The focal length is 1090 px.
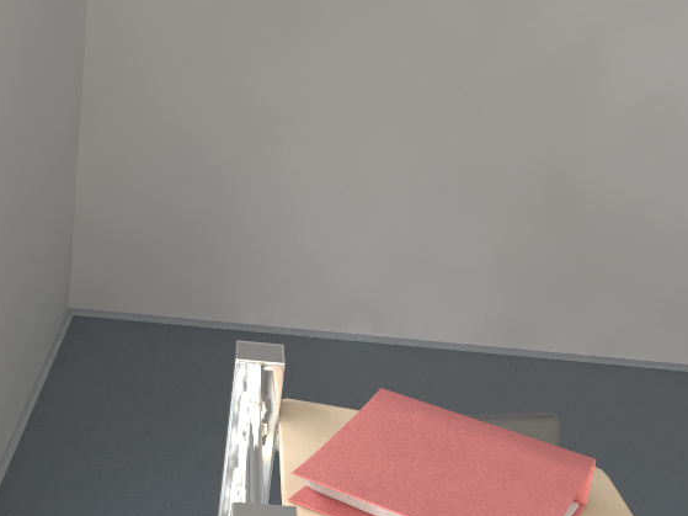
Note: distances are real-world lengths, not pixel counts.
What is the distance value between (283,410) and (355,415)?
160 millimetres

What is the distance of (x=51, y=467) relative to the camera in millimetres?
4285

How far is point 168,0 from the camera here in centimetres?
538

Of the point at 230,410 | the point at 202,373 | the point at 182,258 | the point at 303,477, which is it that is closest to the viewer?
the point at 303,477

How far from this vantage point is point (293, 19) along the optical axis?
5.46m

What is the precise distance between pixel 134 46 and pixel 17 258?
65.9 inches

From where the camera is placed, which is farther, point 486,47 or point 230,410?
point 486,47

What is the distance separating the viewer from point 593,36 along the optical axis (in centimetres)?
562

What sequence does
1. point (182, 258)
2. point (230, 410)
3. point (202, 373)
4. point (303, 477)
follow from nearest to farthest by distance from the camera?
point (303, 477) → point (230, 410) → point (202, 373) → point (182, 258)

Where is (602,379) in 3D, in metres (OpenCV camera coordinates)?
(1.40, 0.66, 5.93)

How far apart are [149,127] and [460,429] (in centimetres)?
431

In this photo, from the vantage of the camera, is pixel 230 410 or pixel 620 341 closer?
pixel 230 410

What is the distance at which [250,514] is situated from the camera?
118cm

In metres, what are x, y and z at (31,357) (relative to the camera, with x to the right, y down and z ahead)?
(-1.36, 0.43, 4.73)

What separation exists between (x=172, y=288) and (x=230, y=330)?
0.38 meters

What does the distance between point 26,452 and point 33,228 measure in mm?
904

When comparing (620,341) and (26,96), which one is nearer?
(26,96)

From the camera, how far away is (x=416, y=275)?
5939 millimetres

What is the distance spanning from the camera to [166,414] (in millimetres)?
4852

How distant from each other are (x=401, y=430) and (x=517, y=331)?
15.3 feet

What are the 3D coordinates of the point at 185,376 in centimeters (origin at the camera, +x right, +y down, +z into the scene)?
(-77, 57, 526)

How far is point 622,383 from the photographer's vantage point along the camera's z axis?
5913 mm

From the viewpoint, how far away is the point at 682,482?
16.0 feet
